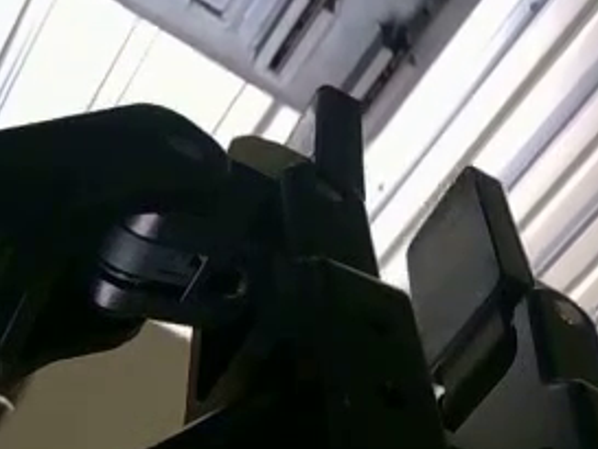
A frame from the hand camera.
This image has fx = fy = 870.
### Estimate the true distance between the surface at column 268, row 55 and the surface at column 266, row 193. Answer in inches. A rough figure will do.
8

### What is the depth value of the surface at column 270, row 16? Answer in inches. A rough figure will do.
13

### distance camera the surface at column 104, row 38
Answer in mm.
346

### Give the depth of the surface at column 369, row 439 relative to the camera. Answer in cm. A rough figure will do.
7

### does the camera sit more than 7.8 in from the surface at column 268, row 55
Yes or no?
Yes.

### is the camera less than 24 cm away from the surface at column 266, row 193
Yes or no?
Yes.

